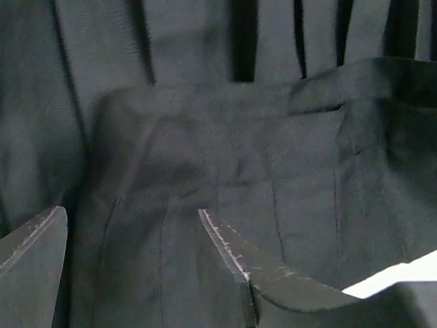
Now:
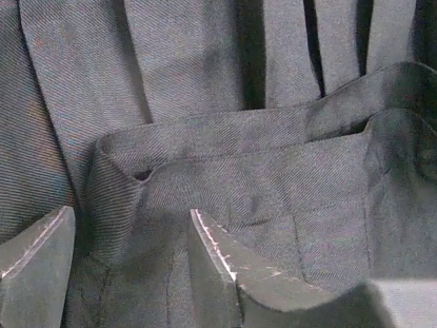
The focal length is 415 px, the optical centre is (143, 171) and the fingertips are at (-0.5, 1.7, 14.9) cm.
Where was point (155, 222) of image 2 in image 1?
[154, 169]
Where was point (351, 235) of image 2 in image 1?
[322, 203]
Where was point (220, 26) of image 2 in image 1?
[219, 6]
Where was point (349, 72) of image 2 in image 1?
[327, 60]
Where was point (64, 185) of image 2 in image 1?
[76, 130]
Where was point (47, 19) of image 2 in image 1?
out of view
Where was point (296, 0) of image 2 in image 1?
out of view
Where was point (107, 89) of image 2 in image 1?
[119, 49]
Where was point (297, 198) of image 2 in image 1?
[277, 166]
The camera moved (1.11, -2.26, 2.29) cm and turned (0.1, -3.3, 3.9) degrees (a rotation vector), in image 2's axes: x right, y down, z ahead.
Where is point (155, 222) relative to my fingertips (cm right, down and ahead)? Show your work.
Match in image 1: (154, 169)
Lens distortion: small
With the camera's turn undone = (154, 169) rotated by (-0.1, 3.3, -3.9) degrees = (178, 168)
Disparity in y = 168 - 222 = -54 px
Pixels from centre = 168 - 171 = -3 px
Depth = (focal length · move down - pixels from centre · move ahead) / disparity = (415 · (-2.26) - (-3) · 2.29) / (-54) = (-937.9 - (-6.87)) / (-54) = -931.03 / (-54) = 17.2 cm
Right of the camera = (x - centre x) · depth / focal length = (155 - 143) · 17.2 / 415 = 0.5 cm
Down from the camera = (y - centre y) · depth / focal length = (222 - 171) · 17.2 / 415 = 2.1 cm
Offset = (right, down, depth) - fingertips = (0.5, 2.1, 17.2) - (-0.5, 1.7, 14.9) = (1.0, 0.4, 2.3) cm
Is that point where the fingertips would close? no
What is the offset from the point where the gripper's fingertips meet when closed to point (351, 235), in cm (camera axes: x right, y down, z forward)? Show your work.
Match in image 1: (322, 203)
Lens distortion: small
With the camera's turn undone = (322, 203) rotated by (-0.1, 3.3, -3.9) degrees = (353, 191)
Disparity in y = 191 - 235 = -44 px
Pixels from centre = 191 - 171 = 20 px
Depth = (focal length · move down - pixels from centre · move ahead) / disparity = (415 · (-2.26) - 20 · 2.29) / (-44) = (-937.9 - 45.8) / (-44) = -983.7 / (-44) = 22.4 cm
Right of the camera = (x - centre x) · depth / focal length = (351 - 143) · 22.4 / 415 = 11.2 cm
Down from the camera = (y - centre y) · depth / focal length = (235 - 171) · 22.4 / 415 = 3.5 cm
Offset = (right, down, depth) - fingertips = (11.2, 3.5, 22.4) - (-0.5, 1.7, 14.9) = (11.7, 1.8, 7.5) cm
Is that point where the fingertips would close? no
